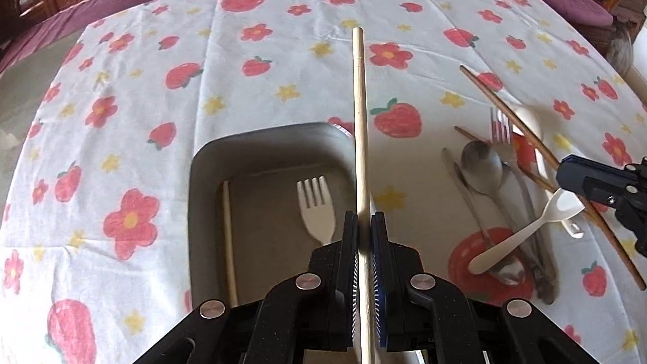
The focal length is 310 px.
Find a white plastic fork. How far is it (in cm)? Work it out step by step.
Location: (318, 210)
Edges: (301, 215), (334, 208)
Span in the image = √((334 - 301)² + (215 - 208)²) = 34 px
True span ≈ 2.6 cm
Distance from the camera = focal length · true span / span in the image = 310 · 2.6 / 34 = 23.7 cm
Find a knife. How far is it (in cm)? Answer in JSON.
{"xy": [469, 193], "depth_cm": 26.5}
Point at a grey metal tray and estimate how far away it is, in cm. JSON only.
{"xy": [204, 164], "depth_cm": 21.0}
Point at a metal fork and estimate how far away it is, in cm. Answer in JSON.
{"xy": [503, 128], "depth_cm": 30.0}
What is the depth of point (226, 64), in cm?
34.9
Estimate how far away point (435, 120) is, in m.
0.315
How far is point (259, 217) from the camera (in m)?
0.234
